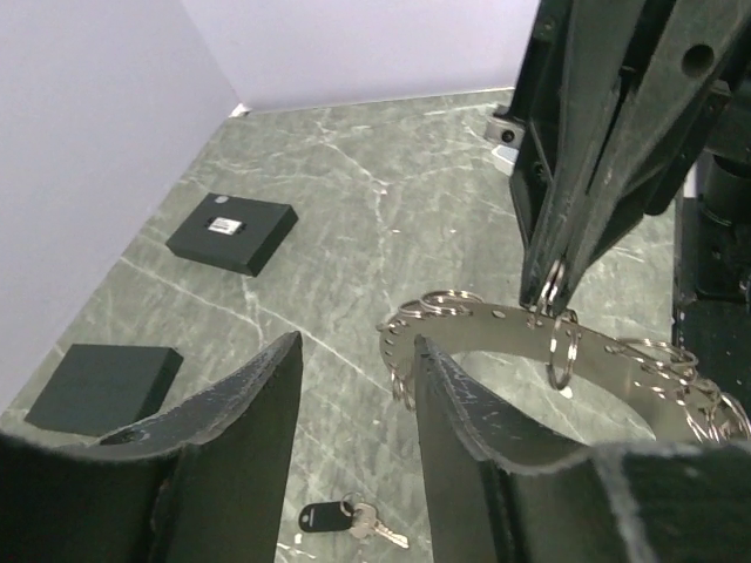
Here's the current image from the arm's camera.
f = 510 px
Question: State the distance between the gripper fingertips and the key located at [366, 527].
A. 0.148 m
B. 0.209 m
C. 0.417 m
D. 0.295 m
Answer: D

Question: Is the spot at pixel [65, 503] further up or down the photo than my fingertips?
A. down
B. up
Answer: A

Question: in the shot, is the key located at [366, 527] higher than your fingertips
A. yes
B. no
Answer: B

